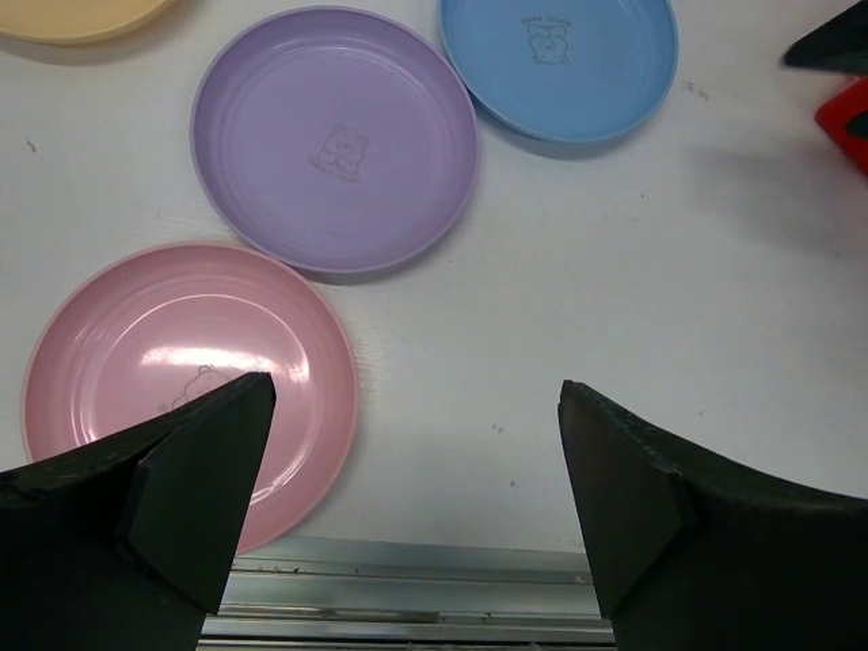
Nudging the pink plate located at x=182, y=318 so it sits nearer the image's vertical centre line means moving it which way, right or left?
Right.
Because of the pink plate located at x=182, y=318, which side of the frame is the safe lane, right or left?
Right.
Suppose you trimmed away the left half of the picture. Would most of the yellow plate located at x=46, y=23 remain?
No.
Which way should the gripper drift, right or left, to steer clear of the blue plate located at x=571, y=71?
Left.
